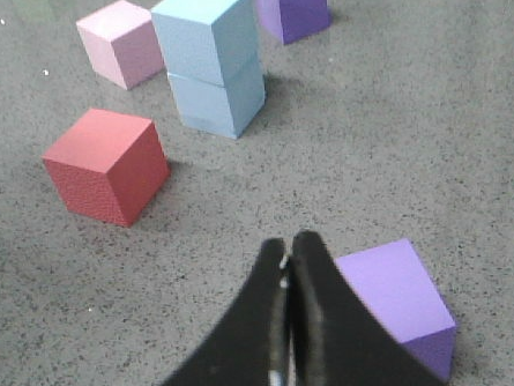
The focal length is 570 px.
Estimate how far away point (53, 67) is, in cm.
63.8
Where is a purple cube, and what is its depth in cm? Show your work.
Location: (400, 298)
Endpoints: (370, 249), (448, 378)
Span in pixels = sqrt((448 - 370)^2 + (378 - 249)^2) = 151 px
Physical span: about 8.3 cm
Depth = focal length * physical span / span in pixels = 570 * 8.3 / 151 = 31.3 cm
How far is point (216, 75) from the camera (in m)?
0.470
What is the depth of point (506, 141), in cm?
47.8
